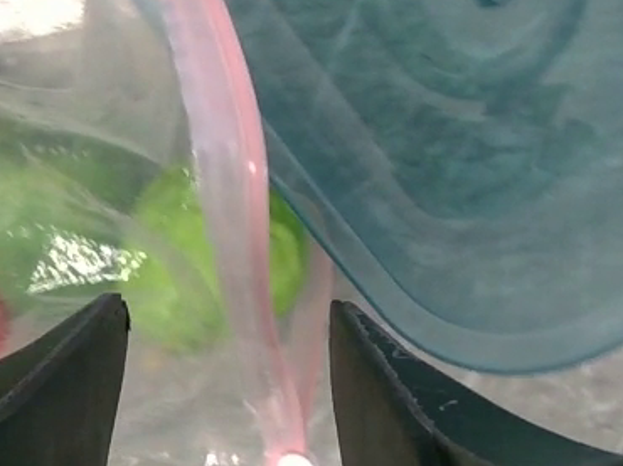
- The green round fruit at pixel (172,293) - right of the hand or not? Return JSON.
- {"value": false}
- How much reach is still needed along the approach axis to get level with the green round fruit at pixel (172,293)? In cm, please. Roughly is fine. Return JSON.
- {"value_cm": 5}
